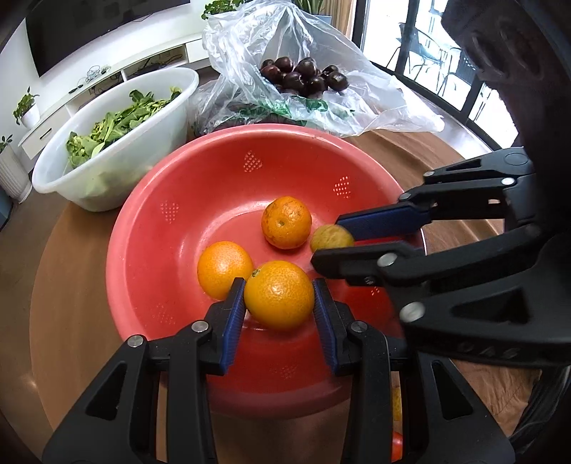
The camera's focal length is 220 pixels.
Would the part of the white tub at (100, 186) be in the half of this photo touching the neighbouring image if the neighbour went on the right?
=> No
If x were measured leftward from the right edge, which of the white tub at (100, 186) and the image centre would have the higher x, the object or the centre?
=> The object
